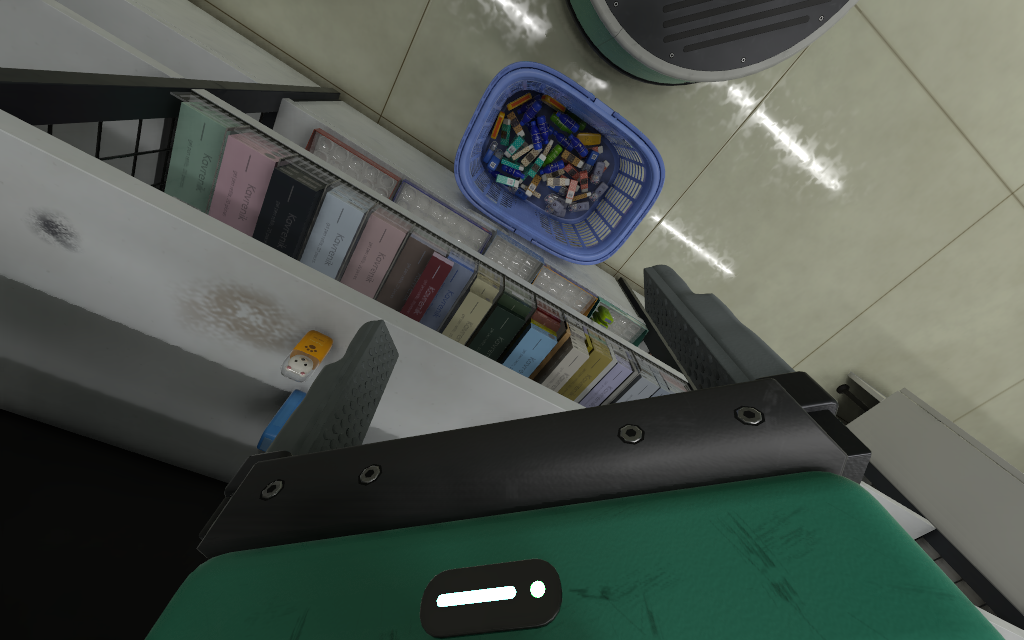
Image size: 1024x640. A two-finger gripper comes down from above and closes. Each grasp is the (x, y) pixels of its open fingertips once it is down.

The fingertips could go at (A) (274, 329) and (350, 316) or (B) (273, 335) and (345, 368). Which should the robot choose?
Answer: B

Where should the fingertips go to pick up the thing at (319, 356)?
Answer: [[296, 331], [326, 368]]

